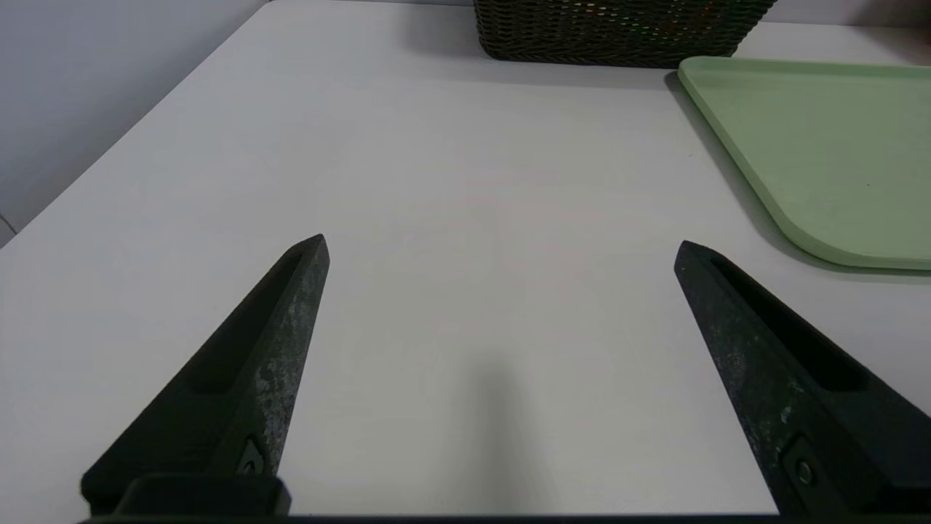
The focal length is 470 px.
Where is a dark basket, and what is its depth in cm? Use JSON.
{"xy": [641, 33], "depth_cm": 40.9}
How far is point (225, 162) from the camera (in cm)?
30.5
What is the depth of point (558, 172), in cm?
30.7
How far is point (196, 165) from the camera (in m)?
0.301
